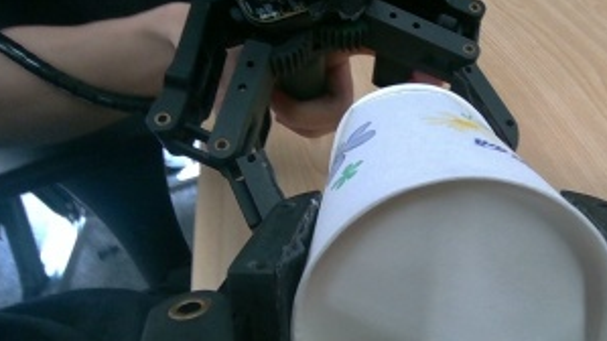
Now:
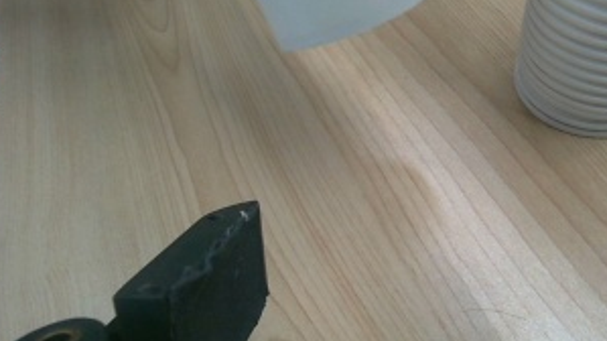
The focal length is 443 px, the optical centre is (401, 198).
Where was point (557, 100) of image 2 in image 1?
out of view
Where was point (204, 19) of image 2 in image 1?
hidden
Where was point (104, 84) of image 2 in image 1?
hidden
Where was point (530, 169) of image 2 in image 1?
out of view
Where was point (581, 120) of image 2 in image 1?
out of view
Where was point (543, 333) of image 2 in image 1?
out of view
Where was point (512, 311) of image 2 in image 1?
out of view
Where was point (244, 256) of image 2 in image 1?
on the gripper
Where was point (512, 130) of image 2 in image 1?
out of view
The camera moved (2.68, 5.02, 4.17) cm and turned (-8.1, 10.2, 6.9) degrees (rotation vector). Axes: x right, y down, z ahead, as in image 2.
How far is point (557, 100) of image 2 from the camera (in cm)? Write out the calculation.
In image 1: out of view, so can't triangulate
Depth by eye ≈ 18.6 cm
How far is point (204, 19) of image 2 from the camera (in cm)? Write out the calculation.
In image 1: hidden, so can't triangulate
Depth by eye ≈ 26.9 cm
